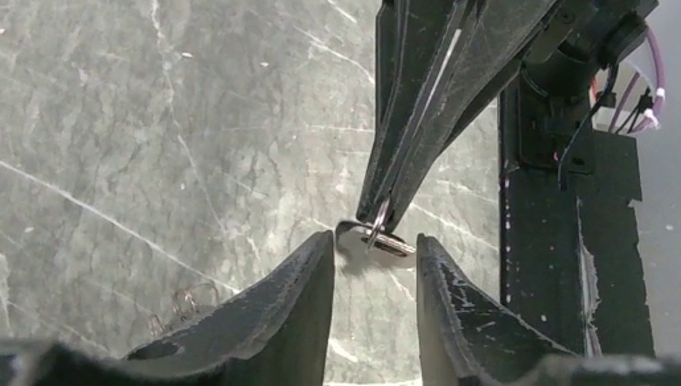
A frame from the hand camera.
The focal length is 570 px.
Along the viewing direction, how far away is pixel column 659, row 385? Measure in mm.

31 mm.

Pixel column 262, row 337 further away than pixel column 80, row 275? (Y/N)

N.

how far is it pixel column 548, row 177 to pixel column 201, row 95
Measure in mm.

301 mm.

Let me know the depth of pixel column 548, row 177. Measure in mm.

473 mm.

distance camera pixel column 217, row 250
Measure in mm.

430 mm.

